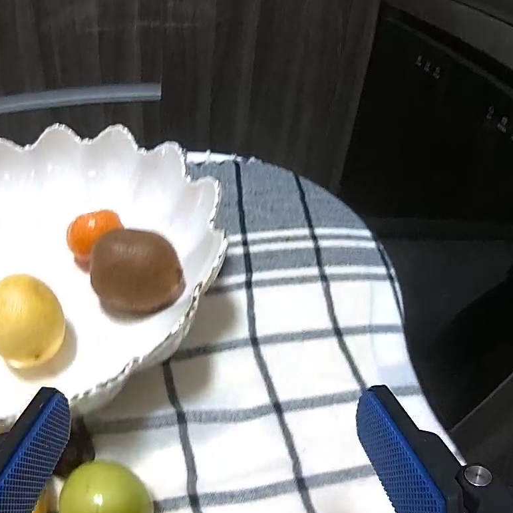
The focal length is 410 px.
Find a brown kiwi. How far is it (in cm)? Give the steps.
Position in the image: (138, 277)
Endpoints: (90, 271), (182, 271)
Span in pixels = 182 - 90 = 92 px
True span ~ 6.2 cm
Distance from the camera = focal length * true span / span in pixels = 410 * 6.2 / 92 = 27.6 cm
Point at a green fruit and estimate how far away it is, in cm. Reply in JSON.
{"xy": [104, 505], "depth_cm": 16.6}
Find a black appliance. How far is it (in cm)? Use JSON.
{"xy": [500, 192], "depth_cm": 39.0}
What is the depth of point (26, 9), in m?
0.579
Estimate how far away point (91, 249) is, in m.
0.275
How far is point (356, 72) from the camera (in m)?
0.716
